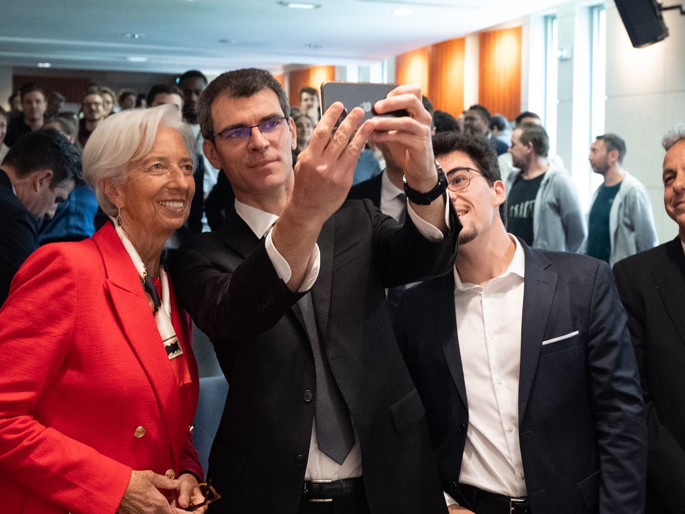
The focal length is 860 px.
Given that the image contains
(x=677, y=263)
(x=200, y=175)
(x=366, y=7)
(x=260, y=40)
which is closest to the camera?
(x=677, y=263)

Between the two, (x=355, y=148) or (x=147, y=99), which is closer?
(x=355, y=148)

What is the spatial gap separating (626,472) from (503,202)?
657mm

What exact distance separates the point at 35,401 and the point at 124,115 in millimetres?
580

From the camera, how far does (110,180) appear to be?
1.66 meters

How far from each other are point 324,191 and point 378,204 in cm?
256

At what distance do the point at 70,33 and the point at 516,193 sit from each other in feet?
29.0

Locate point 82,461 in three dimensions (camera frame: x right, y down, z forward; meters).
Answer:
(-0.45, 0.35, 1.44)

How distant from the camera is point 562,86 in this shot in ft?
34.9

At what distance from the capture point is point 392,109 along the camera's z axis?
145 centimetres

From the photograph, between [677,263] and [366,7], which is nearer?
[677,263]

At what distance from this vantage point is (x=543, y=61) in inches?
449

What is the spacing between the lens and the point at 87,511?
1.44m

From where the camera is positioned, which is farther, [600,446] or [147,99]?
[147,99]

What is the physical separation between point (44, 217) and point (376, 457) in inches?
99.1

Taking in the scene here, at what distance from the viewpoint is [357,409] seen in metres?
1.61

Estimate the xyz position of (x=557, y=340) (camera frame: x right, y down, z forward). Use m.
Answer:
(0.46, 0.18, 1.90)

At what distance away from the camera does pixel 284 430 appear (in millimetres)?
1587

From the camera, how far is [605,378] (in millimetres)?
1916

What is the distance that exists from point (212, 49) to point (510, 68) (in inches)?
212

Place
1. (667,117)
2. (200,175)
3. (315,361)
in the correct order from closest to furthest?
(315,361) < (200,175) < (667,117)

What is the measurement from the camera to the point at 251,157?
171 centimetres

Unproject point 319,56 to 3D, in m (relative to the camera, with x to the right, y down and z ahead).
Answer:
(-0.41, -3.54, 15.35)
